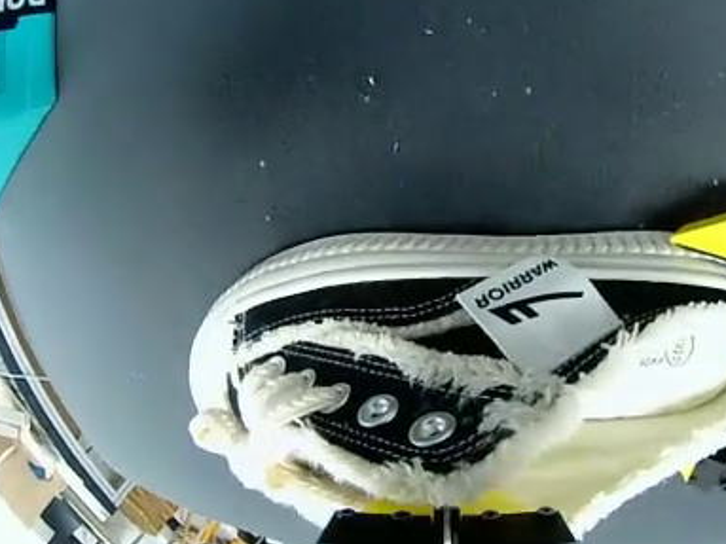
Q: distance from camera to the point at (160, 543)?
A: 2.395 m
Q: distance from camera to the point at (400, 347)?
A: 0.109 m
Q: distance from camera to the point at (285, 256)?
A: 0.170 m
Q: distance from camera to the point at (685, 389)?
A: 0.110 m
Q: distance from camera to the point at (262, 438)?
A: 0.122 m
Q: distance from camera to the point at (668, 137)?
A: 0.106 m
